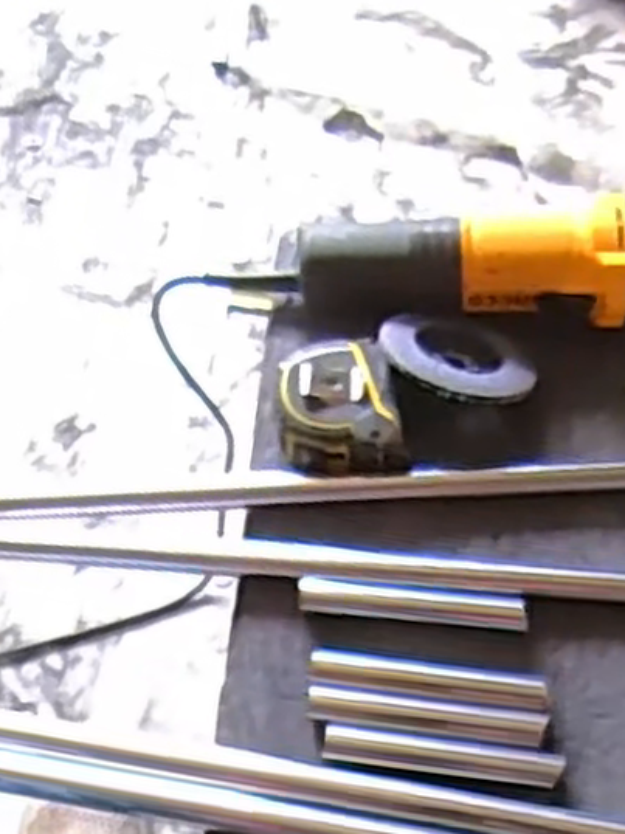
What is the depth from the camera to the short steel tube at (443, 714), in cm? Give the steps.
Edges: (307, 701), (547, 733)
Actual size parallel to the image plane ≈ 12.5 cm
Size in pixels = √((547 - 307)² + (733 - 701)²) = 242 px
Focal length ≈ 1140 px
Distance from the camera = focal length · actual size / size in pixels = 1140 · 12.5 / 242 = 58.9 cm
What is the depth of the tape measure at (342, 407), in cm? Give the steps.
Edges: (342, 339), (342, 475)
Actual size parallel to the image plane ≈ 8.1 cm
Size in pixels = 475 - 339 = 136 px
Distance from the camera = focal length · actual size / size in pixels = 1140 · 8.1 / 136 = 67.9 cm
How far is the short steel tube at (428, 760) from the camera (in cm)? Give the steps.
Edges: (322, 741), (564, 774)
Actual size parallel to the image plane ≈ 12.5 cm
Size in pixels = √((564 - 322)² + (774 - 741)²) = 244 px
Distance from the camera = focal length · actual size / size in pixels = 1140 · 12.5 / 244 = 58.4 cm
